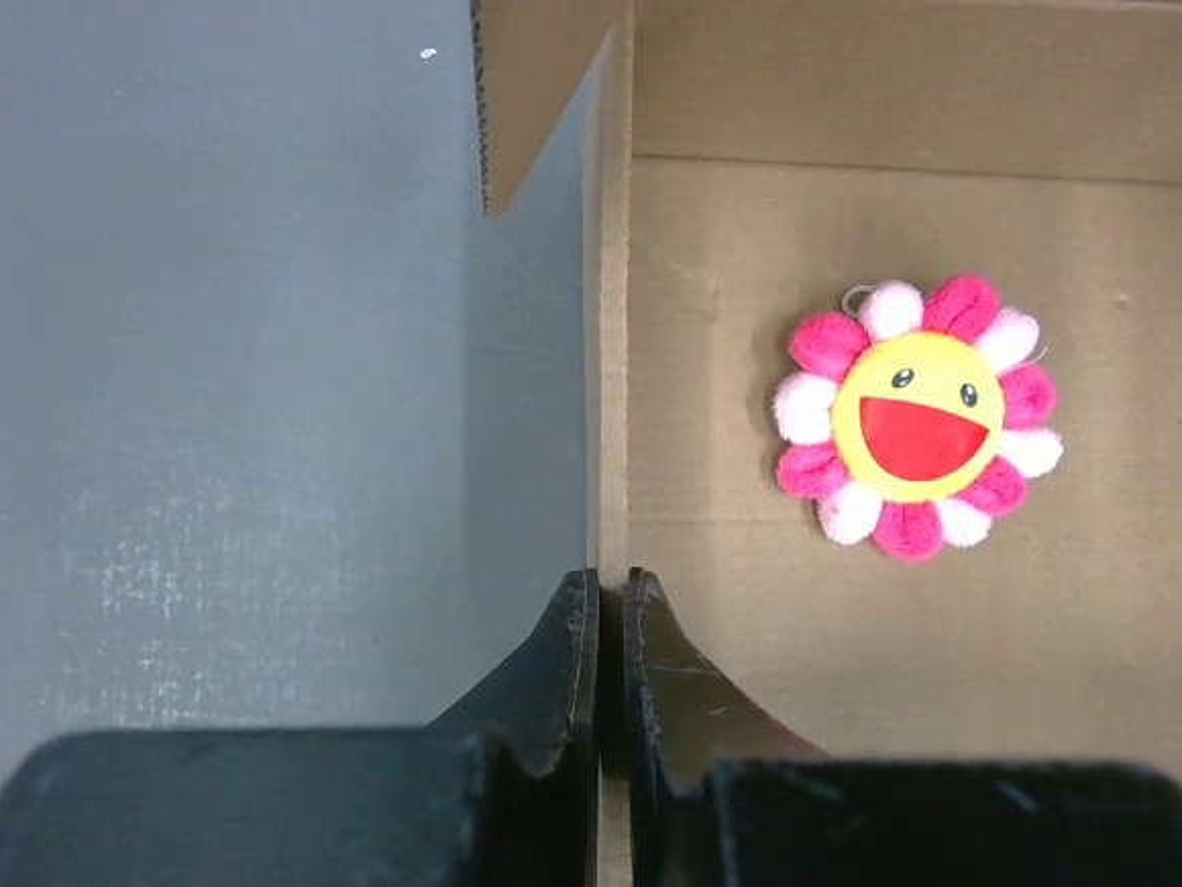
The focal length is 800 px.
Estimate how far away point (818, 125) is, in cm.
18.7
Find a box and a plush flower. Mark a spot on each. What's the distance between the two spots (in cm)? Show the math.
Box: at (795, 151), depth ≈ 19.7 cm
Plush flower: at (918, 402), depth ≈ 18.6 cm
Gap across the image ≈ 6.9 cm
Depth gap = 19.7 − 18.6 = 1.1 cm
Straight-line distance = √(gap across the image² + depth gap²) = √(6.9² + 1.1²) = 7.0 cm
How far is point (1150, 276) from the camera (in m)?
0.213
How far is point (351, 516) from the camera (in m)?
0.189
